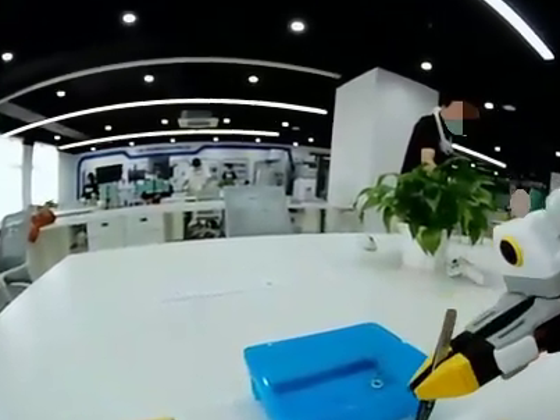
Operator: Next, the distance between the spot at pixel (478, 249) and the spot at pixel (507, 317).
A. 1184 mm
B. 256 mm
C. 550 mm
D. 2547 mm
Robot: A
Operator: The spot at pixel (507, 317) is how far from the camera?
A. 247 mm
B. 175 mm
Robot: B
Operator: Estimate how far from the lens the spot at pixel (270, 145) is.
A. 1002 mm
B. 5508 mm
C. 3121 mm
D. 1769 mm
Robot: B
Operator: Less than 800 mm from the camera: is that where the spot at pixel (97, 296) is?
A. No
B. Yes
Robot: B
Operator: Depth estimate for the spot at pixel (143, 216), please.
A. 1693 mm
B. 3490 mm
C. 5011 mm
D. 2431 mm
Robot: D
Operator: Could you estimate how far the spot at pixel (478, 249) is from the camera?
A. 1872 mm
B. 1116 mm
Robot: B
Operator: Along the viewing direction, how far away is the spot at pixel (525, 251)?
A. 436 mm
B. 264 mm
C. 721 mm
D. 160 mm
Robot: D
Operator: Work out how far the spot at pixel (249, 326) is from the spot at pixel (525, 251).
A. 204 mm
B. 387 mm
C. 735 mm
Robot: B
